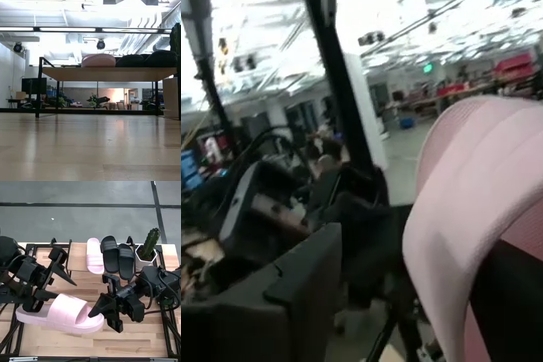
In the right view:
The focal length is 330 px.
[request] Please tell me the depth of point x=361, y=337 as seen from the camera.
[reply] 225.7 cm
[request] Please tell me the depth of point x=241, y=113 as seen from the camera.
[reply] 561.6 cm
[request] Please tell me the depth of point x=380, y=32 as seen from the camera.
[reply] 543.2 cm
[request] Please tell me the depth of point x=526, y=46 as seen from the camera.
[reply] 499.3 cm
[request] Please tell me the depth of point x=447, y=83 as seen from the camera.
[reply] 553.7 cm
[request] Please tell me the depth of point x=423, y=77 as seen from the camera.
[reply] 558.2 cm
